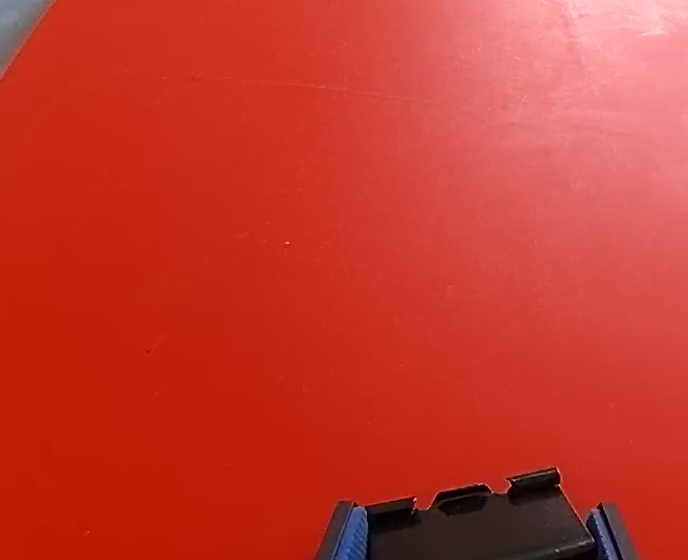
(1) Estimate depth: the red table at (x=470, y=132).
Solution: 18.5 cm.
(2) The surface at (x=57, y=312) or the surface at (x=336, y=498): which one is nearer the camera?
Solution: The surface at (x=336, y=498).
(3) I want to know how far the surface at (x=496, y=101) is from the camera.
Solution: 19.3 cm.
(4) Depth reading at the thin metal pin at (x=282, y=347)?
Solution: I don't see a thin metal pin.
